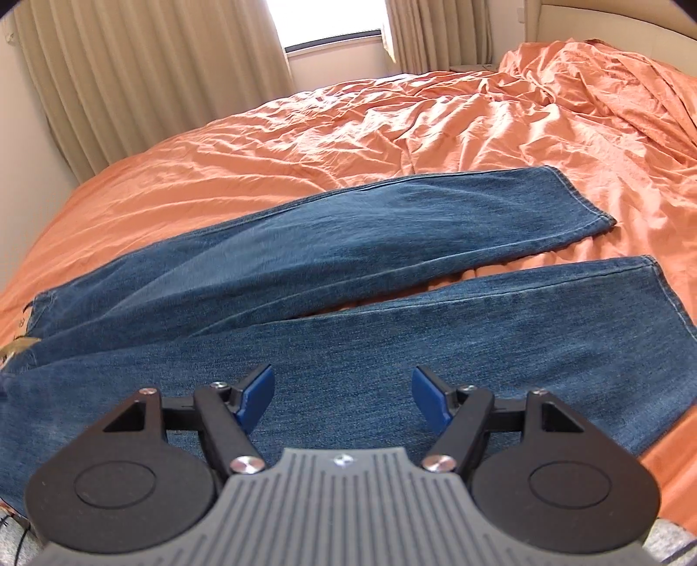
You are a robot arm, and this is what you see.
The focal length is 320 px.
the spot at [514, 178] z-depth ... 40.8 cm.
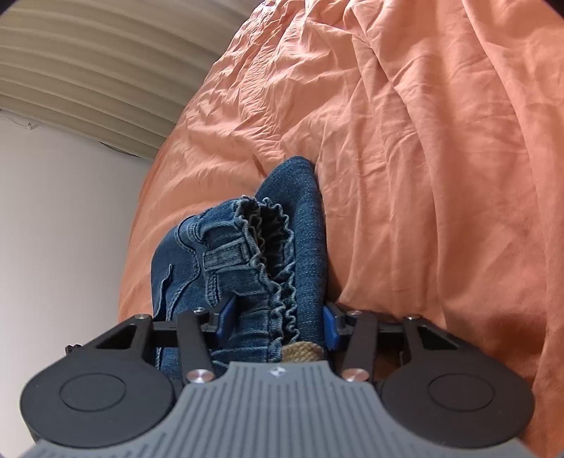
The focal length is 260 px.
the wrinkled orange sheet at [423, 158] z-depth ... 10.1 cm.
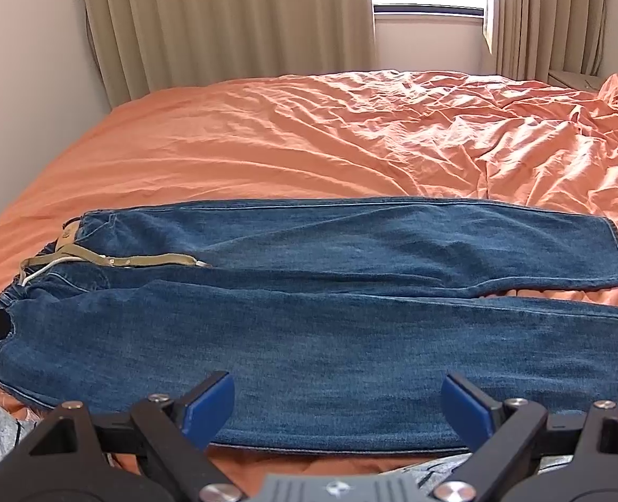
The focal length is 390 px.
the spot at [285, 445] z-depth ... 31.9 cm.
